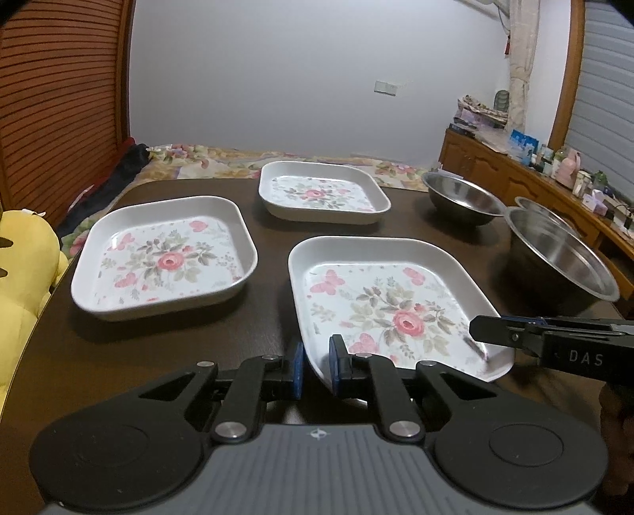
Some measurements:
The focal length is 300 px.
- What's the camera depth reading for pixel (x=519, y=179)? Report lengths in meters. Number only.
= 1.29
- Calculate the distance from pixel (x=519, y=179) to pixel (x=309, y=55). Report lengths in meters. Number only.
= 1.50
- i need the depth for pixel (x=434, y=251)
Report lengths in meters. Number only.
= 0.24
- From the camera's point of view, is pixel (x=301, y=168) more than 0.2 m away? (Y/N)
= Y.
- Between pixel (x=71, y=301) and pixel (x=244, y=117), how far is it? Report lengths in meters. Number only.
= 1.94
